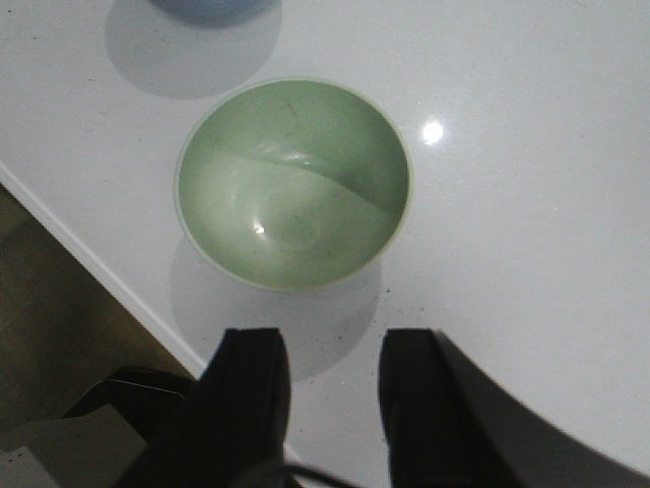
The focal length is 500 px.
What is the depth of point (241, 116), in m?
0.30
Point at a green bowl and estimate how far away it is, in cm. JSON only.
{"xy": [291, 177], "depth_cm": 32.3}
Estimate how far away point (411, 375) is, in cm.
9.5
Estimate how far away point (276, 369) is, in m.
0.10
